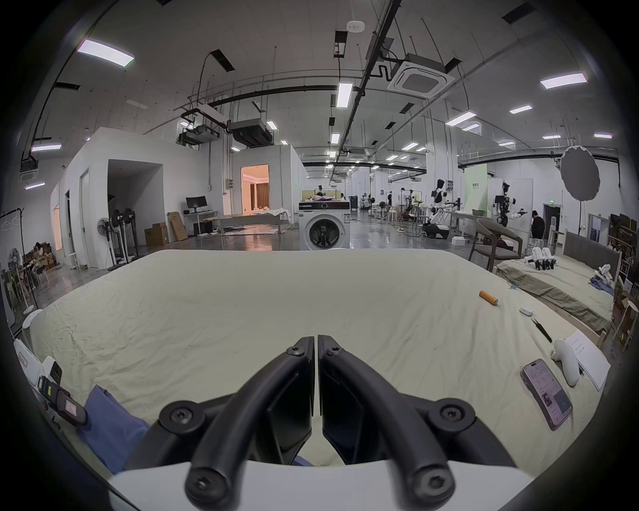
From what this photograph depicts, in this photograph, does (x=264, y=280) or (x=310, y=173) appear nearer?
(x=264, y=280)

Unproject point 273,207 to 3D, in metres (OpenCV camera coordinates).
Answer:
(-1.783, -1.846, 6.914)

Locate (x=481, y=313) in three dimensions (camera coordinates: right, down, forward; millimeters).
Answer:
(447, 159, 381)

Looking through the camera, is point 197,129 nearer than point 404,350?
No

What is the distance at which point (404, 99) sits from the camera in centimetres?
538.0

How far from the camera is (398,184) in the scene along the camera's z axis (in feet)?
24.87

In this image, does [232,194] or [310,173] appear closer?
[232,194]

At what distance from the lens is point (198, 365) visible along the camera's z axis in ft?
0.88

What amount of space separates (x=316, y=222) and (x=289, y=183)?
5220 millimetres

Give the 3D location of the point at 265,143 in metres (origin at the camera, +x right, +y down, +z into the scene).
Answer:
(-2.035, -4.185, 6.042)

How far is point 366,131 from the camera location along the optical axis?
7.68 m

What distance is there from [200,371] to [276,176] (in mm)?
7244

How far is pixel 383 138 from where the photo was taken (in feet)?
25.62

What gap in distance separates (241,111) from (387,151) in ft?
22.55

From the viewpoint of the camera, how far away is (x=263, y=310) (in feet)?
1.52

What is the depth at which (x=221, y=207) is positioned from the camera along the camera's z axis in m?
6.12

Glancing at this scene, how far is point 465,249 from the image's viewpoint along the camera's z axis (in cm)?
333.1

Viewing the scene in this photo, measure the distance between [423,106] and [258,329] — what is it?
9187mm

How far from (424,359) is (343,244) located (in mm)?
1960

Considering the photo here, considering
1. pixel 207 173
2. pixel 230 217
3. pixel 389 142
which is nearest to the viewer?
pixel 230 217

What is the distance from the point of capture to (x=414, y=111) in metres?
6.11

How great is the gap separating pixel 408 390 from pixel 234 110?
8.19 metres

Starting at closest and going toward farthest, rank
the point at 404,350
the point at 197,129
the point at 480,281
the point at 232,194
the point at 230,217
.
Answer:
the point at 404,350 < the point at 480,281 < the point at 230,217 < the point at 197,129 < the point at 232,194
